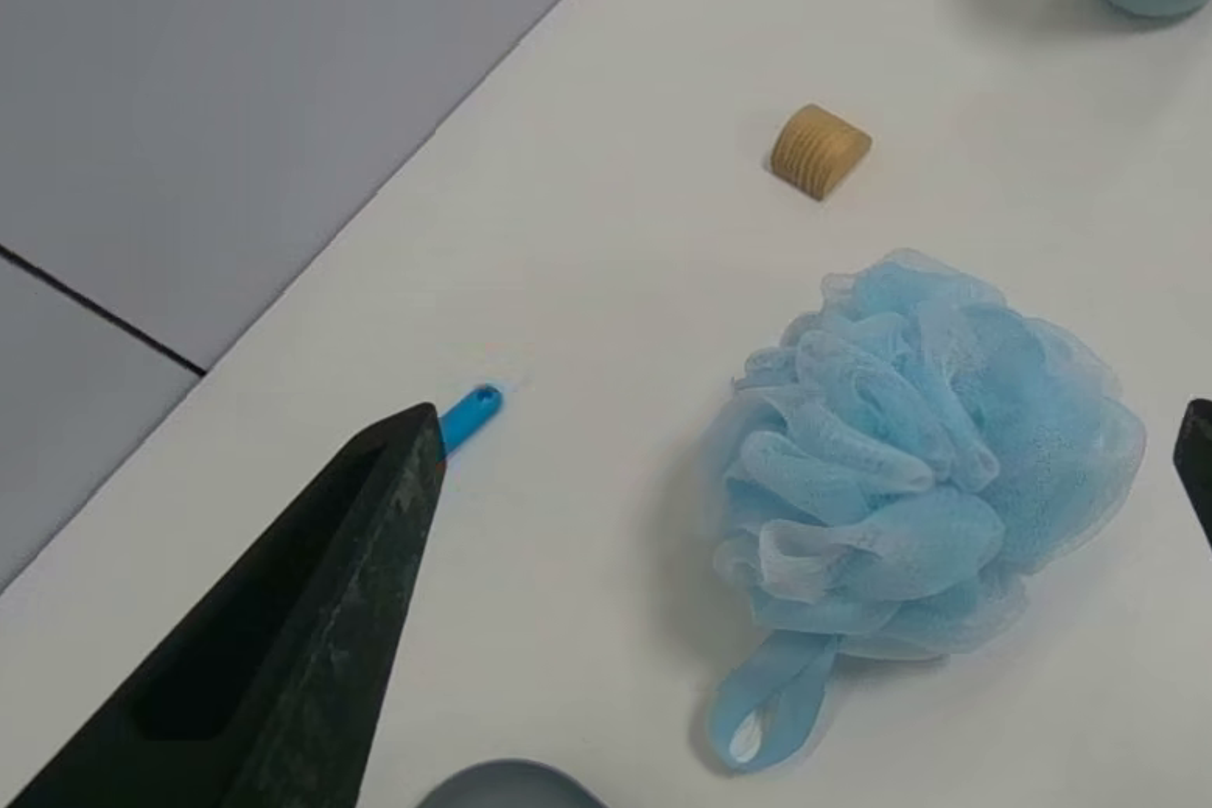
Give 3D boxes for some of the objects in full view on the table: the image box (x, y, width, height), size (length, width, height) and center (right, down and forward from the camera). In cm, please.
1. light blue bath pouf: [703, 251, 442, 521]; [16.4, 10.9, 11.3]; [8.0, 4.1, 32.3] cm
2. small wooden cylinder: [770, 104, 101, 97]; [3.4, 3.3, 1.6]; [9.3, -11.0, 44.0] cm

